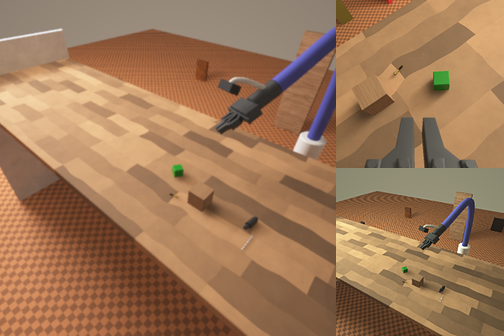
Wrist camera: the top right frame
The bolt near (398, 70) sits 30 cm from the camera.
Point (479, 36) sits 32 cm from the camera.
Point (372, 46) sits 35 cm from the camera.
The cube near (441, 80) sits 25 cm from the camera.
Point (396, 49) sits 33 cm from the camera.
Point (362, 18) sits 170 cm from the camera.
